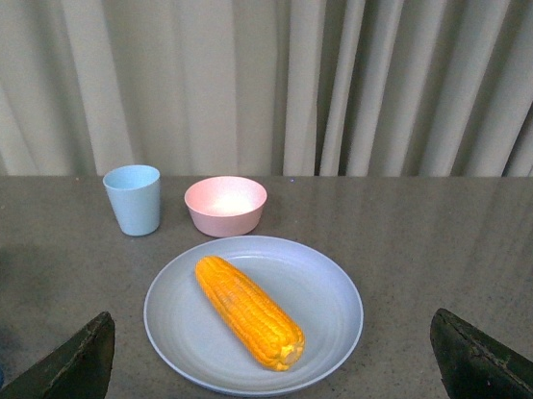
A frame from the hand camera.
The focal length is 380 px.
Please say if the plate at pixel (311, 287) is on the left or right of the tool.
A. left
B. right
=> B. right
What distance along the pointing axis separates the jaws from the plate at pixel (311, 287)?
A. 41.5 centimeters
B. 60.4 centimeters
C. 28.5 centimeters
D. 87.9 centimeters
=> C. 28.5 centimeters
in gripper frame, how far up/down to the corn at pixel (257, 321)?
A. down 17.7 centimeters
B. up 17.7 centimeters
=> A. down 17.7 centimeters
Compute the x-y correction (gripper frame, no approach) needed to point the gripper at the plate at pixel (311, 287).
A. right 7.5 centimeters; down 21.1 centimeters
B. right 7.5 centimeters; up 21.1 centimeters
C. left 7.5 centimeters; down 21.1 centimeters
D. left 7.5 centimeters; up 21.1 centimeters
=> A. right 7.5 centimeters; down 21.1 centimeters
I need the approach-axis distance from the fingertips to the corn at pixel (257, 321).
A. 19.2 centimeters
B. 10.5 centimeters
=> A. 19.2 centimeters
